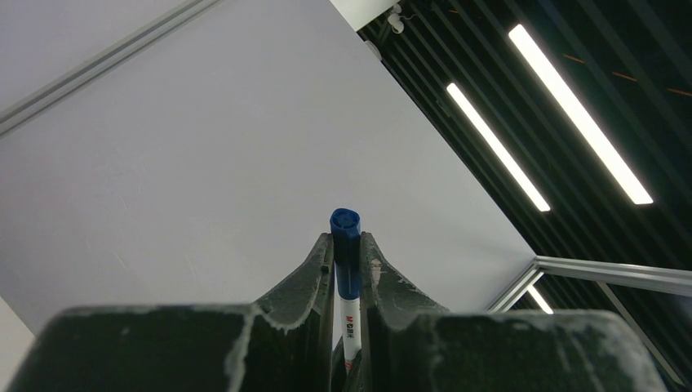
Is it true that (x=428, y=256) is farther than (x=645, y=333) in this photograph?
No

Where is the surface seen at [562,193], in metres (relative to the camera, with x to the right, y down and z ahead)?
(1.324, -0.020, 2.198)

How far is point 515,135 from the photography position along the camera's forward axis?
7.246 feet

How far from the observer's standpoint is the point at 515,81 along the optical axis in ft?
6.293

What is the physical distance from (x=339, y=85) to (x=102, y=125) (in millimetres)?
538

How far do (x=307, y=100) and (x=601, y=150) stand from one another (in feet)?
5.266

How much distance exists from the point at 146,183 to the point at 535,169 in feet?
7.304

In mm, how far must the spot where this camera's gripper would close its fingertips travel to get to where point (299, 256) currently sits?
677

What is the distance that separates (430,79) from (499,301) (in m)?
1.967

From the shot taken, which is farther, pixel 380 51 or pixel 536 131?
pixel 380 51

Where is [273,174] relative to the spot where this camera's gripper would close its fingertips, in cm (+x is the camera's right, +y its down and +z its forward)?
(-17.8, -7.1, 66.7)

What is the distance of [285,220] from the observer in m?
0.809

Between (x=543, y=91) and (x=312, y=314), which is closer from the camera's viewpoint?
(x=312, y=314)

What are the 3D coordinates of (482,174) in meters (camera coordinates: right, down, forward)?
(0.993, -0.173, 2.669)

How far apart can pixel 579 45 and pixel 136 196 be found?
1.744 metres

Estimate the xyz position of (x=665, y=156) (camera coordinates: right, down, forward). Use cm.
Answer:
(135.9, -17.6, 151.1)

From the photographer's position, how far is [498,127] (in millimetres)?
2297

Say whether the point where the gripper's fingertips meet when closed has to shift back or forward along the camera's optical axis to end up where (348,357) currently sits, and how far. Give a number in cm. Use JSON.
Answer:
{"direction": "forward", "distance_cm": 3.0}

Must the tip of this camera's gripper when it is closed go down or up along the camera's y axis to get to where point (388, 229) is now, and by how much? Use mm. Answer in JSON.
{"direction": "down", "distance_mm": 58}

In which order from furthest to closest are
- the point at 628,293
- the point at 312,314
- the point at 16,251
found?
the point at 628,293
the point at 16,251
the point at 312,314

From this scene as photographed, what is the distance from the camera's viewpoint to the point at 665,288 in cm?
57.8

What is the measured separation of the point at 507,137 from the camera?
2286 mm

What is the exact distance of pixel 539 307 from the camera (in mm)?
3297

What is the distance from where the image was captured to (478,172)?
267.5 centimetres

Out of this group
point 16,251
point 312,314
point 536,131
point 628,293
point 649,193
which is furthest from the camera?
point 628,293

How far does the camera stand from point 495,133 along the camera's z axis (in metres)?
2.336

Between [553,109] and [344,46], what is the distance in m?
1.508
